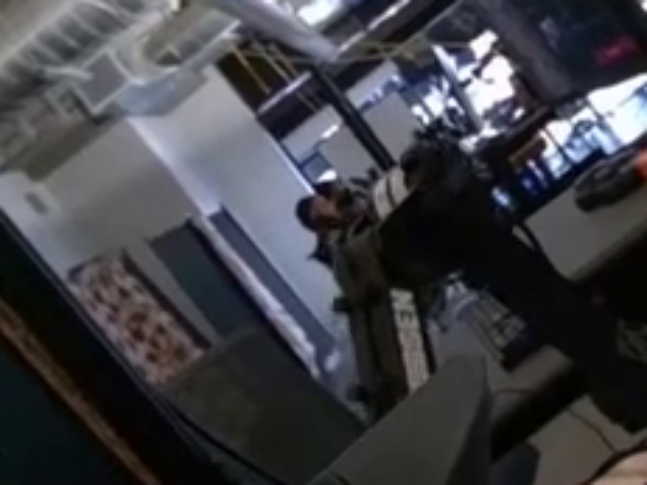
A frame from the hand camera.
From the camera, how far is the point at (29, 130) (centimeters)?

It's 559.5 centimeters away.

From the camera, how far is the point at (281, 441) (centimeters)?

It's 210.0 centimeters away.

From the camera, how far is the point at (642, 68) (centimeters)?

It's 111.9 centimeters away.

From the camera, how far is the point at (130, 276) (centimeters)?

It's 559.1 centimeters away.

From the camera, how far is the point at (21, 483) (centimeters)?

It's 349.5 centimeters away.

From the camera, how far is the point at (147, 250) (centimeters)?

It's 570.0 centimeters away.

